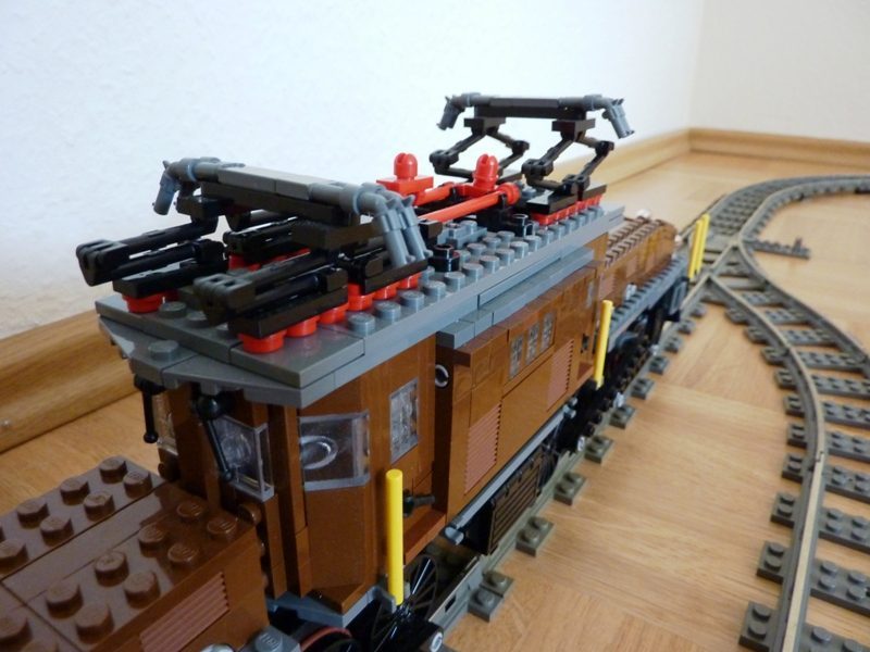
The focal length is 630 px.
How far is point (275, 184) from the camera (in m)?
0.119
